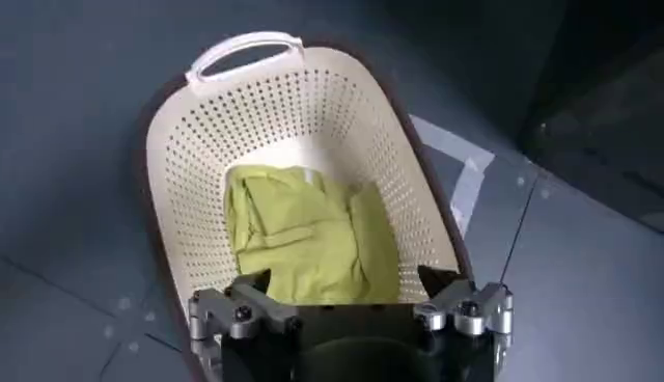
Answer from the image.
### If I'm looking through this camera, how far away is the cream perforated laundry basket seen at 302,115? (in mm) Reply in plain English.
The cream perforated laundry basket seen at 302,115 has a depth from the camera of 560mm.

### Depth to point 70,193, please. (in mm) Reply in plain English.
Point 70,193 appears at a camera distance of 590mm.

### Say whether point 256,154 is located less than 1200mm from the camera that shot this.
Yes.

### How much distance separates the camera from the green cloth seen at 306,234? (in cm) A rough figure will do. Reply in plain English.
Measured from the camera, the green cloth seen at 306,234 is 54cm away.

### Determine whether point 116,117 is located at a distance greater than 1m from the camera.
No.

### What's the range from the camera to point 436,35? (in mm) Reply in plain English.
The distance between the lens and point 436,35 is 699mm.

